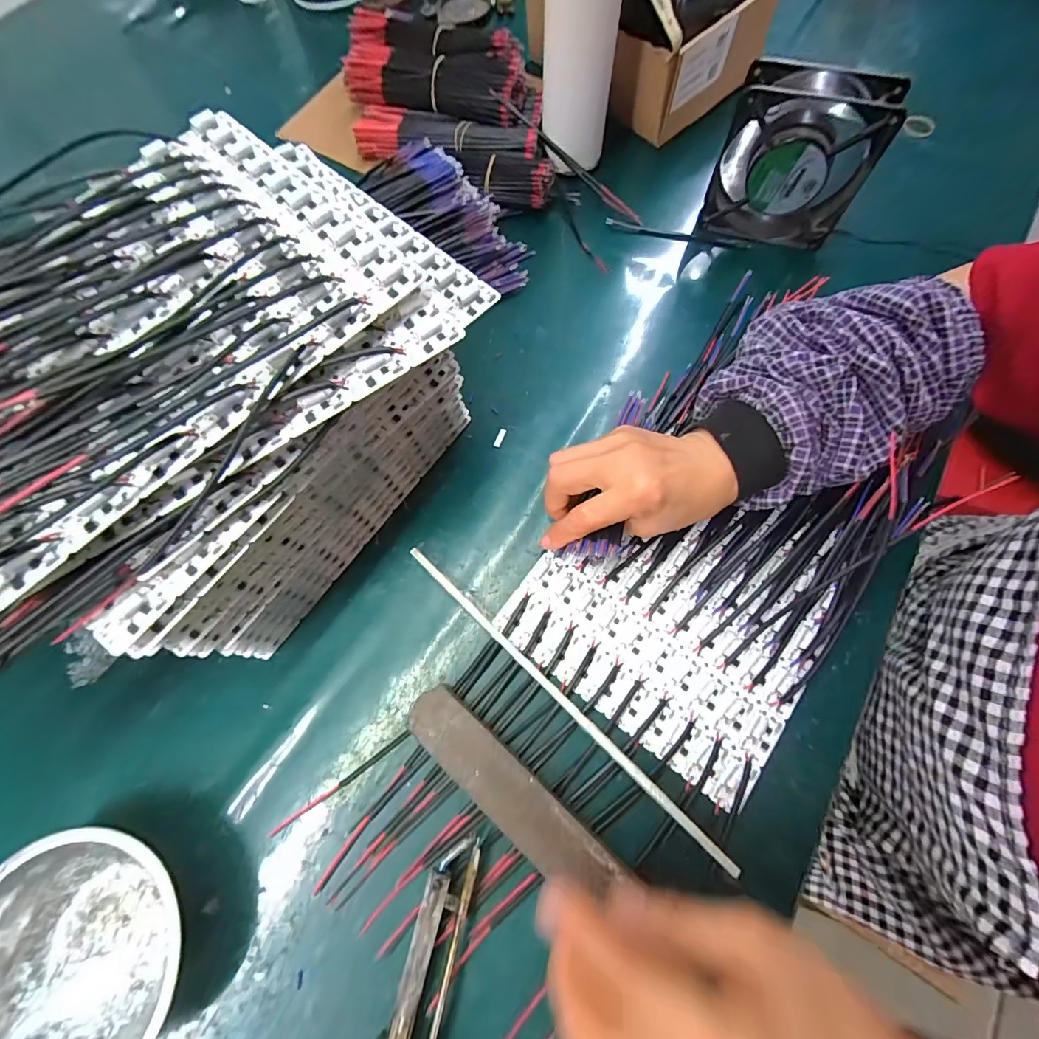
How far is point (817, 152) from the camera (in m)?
0.378
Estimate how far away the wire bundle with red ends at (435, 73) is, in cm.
48.7
